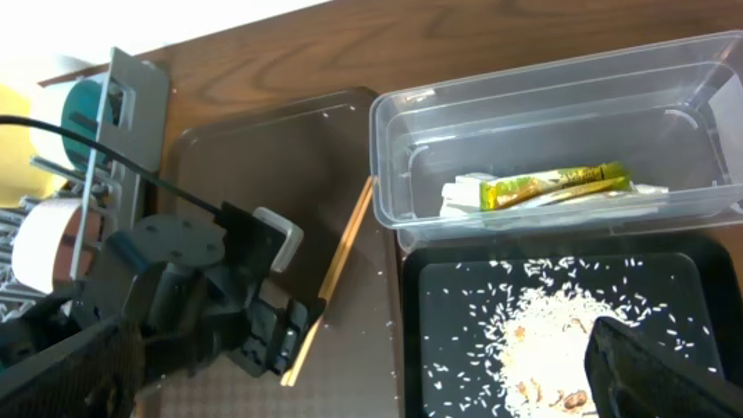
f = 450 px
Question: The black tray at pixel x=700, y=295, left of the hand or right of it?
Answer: Right

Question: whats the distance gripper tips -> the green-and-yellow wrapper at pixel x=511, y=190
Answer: 0.363 metres

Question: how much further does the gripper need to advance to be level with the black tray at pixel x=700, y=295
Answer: 0.240 metres

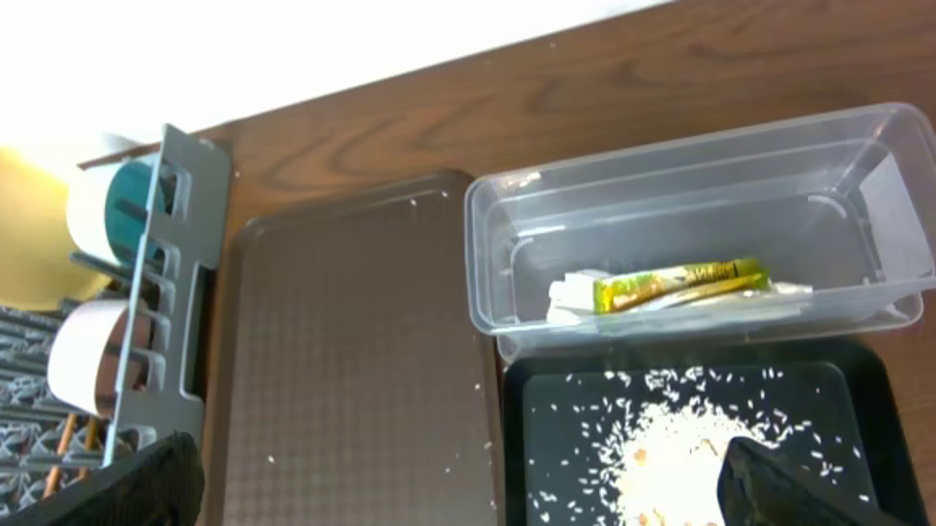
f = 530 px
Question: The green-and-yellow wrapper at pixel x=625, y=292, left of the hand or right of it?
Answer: Right

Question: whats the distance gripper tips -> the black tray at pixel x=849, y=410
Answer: 0.413 metres

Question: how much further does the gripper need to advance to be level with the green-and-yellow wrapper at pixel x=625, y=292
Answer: 0.316 metres

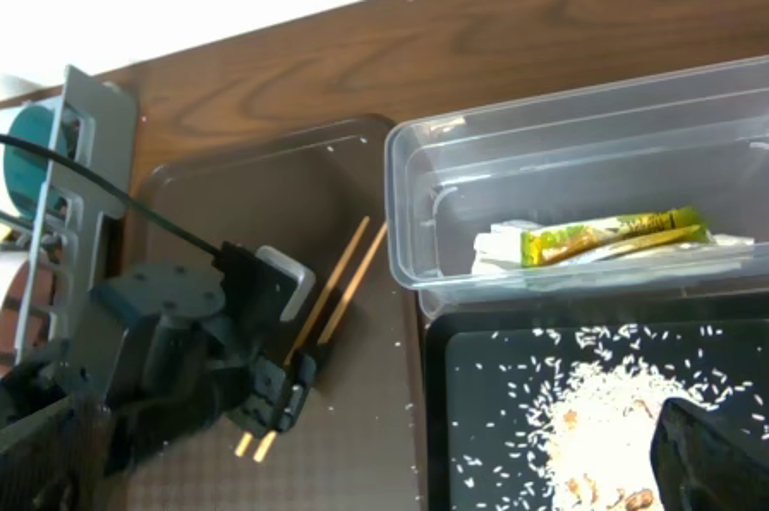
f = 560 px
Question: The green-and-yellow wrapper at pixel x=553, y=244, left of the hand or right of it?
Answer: Right

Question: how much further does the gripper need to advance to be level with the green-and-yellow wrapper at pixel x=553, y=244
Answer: 0.317 metres

